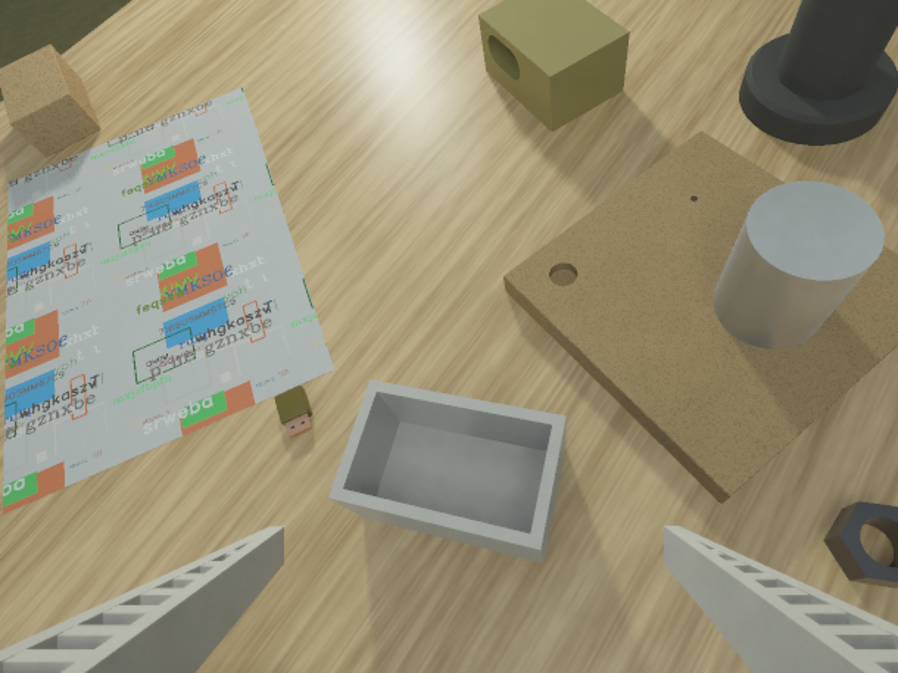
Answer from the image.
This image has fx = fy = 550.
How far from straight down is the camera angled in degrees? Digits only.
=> 30
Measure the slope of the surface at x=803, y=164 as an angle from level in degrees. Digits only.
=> 0
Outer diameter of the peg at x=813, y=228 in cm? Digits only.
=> 5
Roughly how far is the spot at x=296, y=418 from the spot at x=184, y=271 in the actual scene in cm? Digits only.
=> 16
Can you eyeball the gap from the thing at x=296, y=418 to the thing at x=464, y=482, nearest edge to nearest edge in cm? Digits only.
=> 4
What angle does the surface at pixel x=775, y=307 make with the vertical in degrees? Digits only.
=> 0
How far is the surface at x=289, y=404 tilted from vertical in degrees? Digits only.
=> 90
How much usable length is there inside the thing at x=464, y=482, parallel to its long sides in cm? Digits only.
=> 9
